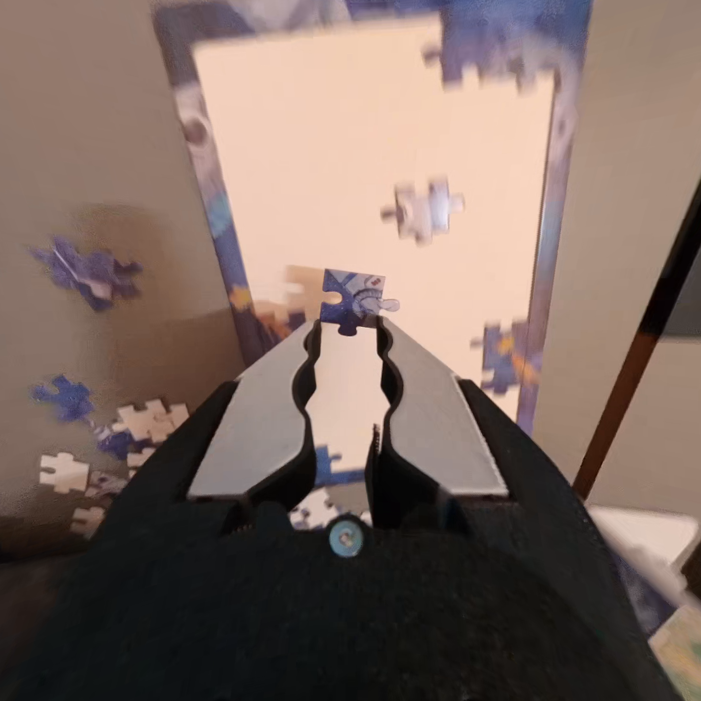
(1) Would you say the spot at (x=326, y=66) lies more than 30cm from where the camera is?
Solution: No.
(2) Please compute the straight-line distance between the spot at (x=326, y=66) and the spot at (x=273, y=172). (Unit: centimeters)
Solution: 5.7cm.
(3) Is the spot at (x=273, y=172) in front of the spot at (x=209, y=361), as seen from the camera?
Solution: Yes.
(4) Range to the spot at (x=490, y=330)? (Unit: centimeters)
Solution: 21.1cm.
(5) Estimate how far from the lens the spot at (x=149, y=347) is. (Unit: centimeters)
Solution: 19.5cm.
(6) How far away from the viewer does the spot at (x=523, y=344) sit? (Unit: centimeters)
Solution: 21.7cm.
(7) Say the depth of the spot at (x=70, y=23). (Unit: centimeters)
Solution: 13.7cm.
